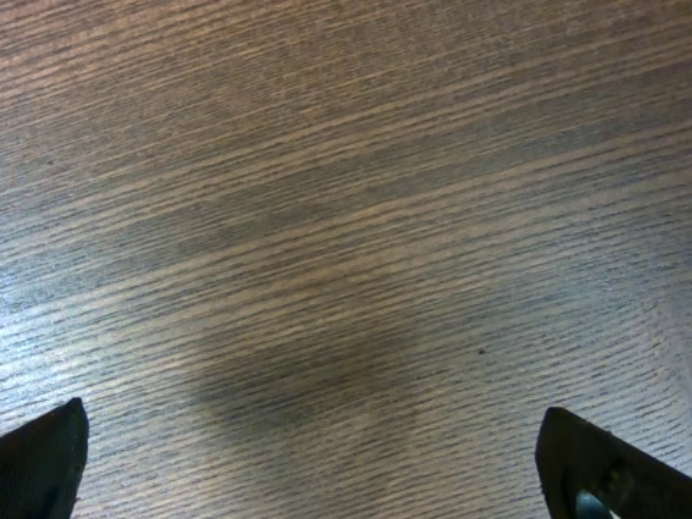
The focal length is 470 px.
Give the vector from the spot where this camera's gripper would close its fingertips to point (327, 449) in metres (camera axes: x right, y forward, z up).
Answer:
(0.002, 0.035, -0.018)

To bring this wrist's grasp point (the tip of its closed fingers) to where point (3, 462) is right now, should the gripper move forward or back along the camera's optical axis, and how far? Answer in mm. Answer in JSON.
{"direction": "back", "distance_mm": 28}

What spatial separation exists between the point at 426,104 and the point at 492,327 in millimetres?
64

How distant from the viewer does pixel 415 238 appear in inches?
5.15

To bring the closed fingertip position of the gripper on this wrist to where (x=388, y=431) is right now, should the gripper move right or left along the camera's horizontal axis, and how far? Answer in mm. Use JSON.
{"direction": "right", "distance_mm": 19}

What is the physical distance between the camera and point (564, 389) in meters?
0.135

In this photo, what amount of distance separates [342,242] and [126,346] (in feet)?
0.217

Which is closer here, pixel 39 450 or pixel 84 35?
pixel 39 450

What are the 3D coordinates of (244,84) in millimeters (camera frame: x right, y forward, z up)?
(-28, 126, 48)

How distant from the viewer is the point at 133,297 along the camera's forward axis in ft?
0.410

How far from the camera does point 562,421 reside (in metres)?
0.090

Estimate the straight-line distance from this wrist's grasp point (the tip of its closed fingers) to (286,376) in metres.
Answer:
0.035

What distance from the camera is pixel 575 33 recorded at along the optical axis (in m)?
0.134

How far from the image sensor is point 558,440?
9.0 cm

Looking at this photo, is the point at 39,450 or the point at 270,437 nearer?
the point at 39,450

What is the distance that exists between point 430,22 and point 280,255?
7.7 centimetres

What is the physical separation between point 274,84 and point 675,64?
0.112m

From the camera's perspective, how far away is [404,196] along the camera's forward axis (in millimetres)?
130

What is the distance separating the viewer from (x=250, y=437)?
128 mm

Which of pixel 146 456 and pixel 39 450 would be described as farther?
pixel 146 456

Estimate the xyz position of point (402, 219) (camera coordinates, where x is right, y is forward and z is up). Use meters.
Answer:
(0.015, 0.130, 0.011)

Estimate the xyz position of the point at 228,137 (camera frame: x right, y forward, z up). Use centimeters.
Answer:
(-3.2, 12.7, 3.4)

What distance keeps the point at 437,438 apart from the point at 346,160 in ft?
0.266

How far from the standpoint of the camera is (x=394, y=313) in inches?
5.13
